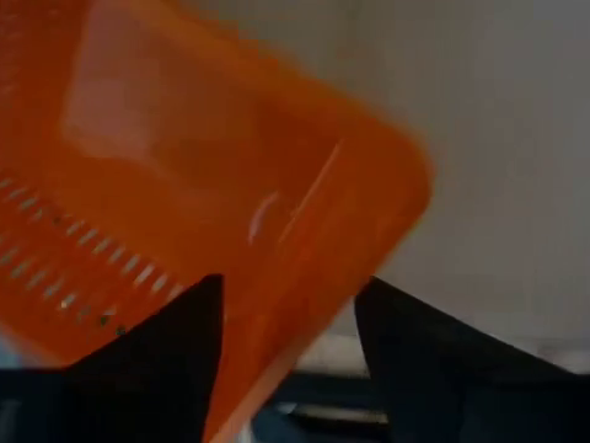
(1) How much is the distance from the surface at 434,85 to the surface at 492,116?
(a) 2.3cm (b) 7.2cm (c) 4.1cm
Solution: (c)
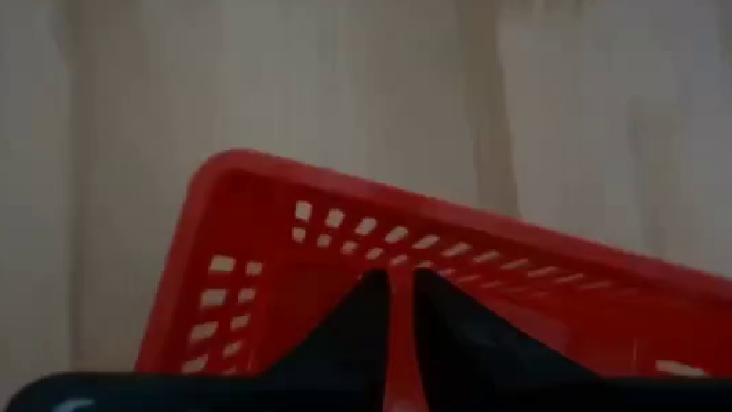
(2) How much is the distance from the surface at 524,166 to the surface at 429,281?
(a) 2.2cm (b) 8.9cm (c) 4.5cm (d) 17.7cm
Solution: (b)
